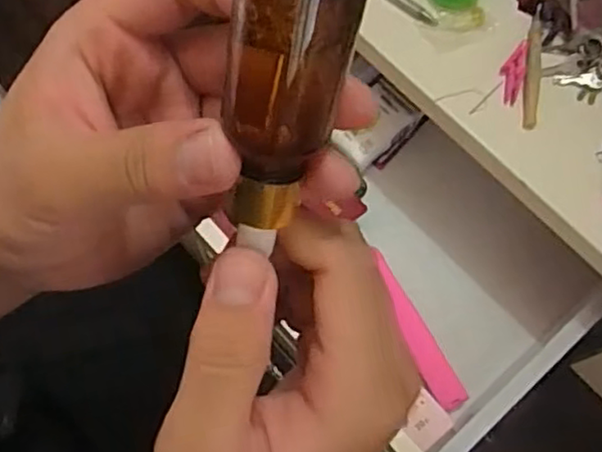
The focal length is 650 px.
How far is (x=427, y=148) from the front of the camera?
2.246ft

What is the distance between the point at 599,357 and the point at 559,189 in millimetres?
185

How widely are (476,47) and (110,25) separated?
417 mm

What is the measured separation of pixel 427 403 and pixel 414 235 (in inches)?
6.46

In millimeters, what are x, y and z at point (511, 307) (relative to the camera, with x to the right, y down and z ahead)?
(203, 79, 636)

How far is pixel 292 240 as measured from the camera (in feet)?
0.602

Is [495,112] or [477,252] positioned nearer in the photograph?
[495,112]

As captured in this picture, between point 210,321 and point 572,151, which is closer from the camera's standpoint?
point 210,321

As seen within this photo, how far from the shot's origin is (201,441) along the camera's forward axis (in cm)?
17.0

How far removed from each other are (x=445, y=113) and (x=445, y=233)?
0.183 m

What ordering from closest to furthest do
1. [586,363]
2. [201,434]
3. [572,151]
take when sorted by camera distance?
[201,434]
[572,151]
[586,363]

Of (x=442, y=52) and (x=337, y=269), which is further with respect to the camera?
(x=442, y=52)

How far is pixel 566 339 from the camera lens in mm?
537

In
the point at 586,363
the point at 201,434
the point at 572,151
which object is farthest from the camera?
the point at 586,363

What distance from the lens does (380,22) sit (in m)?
0.540

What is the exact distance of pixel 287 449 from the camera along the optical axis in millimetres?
177

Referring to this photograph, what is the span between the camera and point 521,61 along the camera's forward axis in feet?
1.762

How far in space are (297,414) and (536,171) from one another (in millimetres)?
384

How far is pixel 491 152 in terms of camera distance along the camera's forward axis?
51.4cm

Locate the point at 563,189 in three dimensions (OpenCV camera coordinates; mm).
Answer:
(196, -27, 502)

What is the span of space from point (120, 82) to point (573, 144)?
41.5cm

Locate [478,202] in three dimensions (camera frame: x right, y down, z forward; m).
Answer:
(0.178, -0.023, 0.667)

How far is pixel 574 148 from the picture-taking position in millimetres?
514
